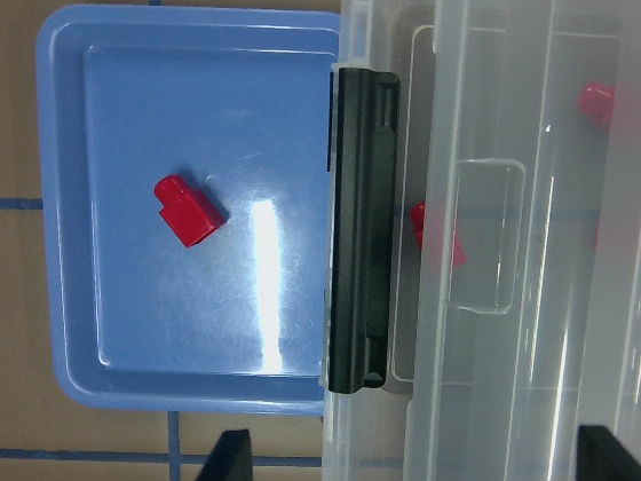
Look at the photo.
In the gripper's own coordinates, how far up or down is the blue tray at pixel (212,96) from its approach axis? Measure in cm.
Nudge it 15.1 cm up.

Determine the left-right offset of the blue tray at pixel (212,96) from the fingertips. Measure in cm.
Something like 14.6 cm to the left.

If the end effector travels 50 cm straight along where it's pointed, does it stop short of the blue tray at pixel (212,96)? Reply YES or NO.
NO

